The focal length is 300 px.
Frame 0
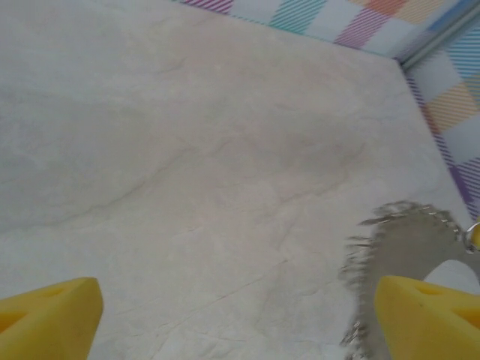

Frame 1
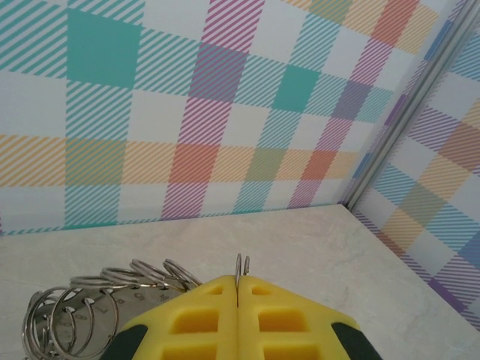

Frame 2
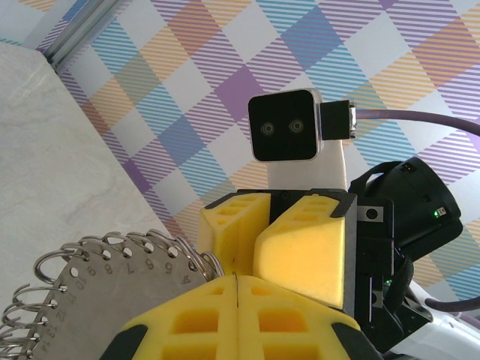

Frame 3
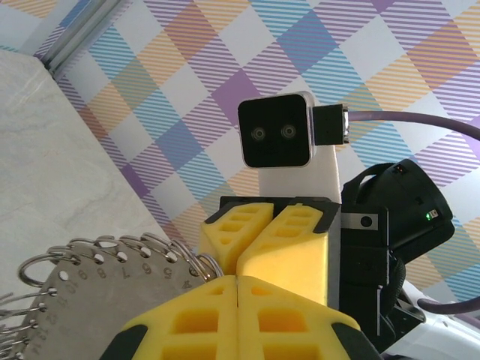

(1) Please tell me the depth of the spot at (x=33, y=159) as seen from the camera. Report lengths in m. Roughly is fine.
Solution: about 0.47 m
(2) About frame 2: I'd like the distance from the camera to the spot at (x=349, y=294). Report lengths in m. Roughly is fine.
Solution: about 0.11 m
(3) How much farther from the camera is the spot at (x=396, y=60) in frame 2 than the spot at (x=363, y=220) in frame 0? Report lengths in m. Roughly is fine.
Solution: 0.10 m
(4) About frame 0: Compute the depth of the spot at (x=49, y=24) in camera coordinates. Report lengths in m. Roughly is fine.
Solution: about 0.36 m
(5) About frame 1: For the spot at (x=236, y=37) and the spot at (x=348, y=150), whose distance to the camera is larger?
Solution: the spot at (x=348, y=150)
